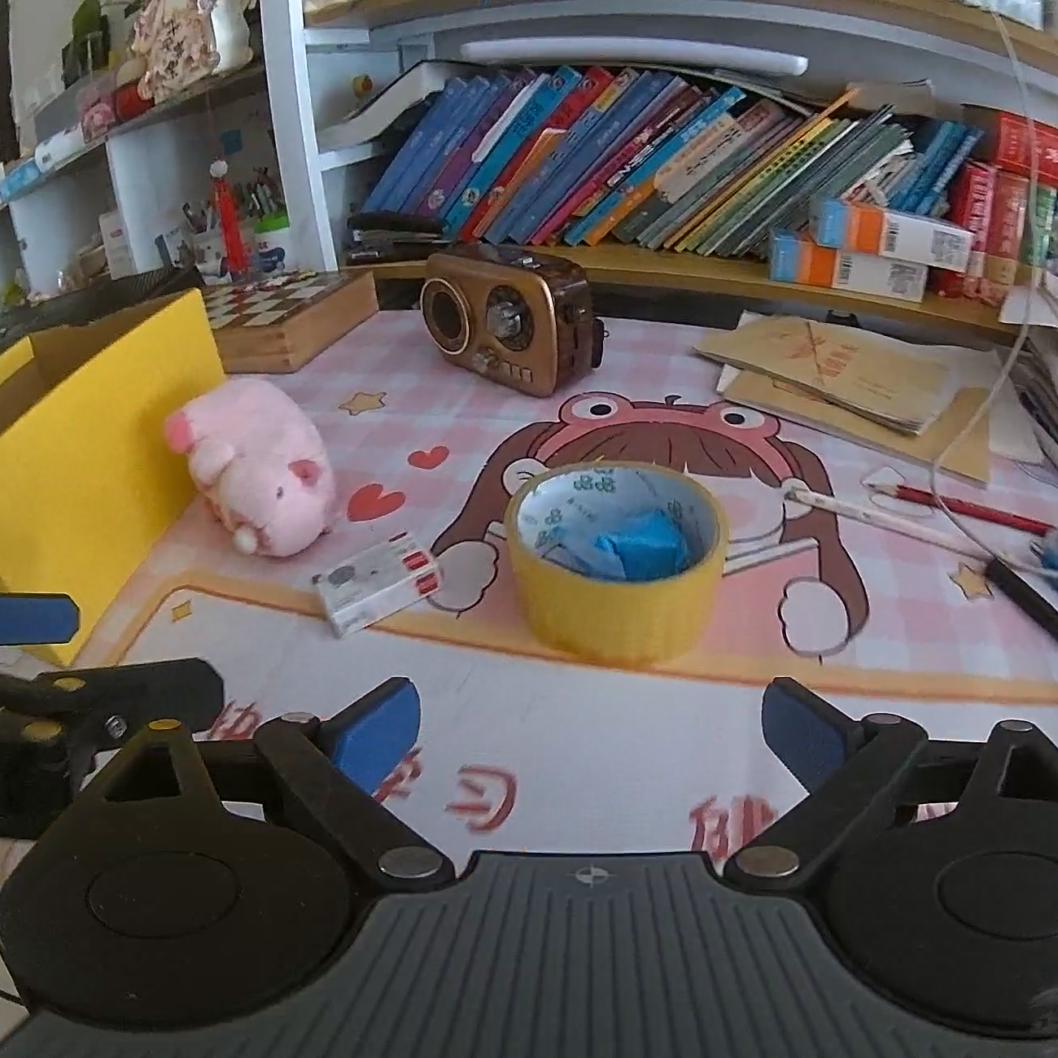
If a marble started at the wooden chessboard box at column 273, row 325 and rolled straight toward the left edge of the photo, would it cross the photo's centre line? no
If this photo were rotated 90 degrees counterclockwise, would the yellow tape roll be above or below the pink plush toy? above
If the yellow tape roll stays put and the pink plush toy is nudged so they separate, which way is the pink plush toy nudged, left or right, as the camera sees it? left
